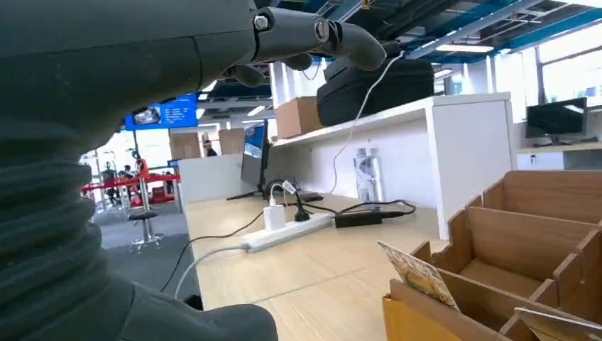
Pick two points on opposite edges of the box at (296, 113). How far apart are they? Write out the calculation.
True size ≈ 11.5 cm
Opposite edges: (293, 100), (301, 134)
Size in the image = √((301 - 293)² + (134 - 100)²) = 35 px
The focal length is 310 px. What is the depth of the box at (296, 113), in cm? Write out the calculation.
Distance = focal length × true size / size in the image = 310 × 11.5 / 35 = 101.9 cm
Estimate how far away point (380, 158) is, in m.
0.911
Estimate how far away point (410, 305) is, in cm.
23.2
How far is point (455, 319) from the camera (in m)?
0.192
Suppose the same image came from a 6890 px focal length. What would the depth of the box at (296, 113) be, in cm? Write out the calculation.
Distance = focal length × true size / size in the image = 6890 × 11.5 / 35 = 2263.9 cm
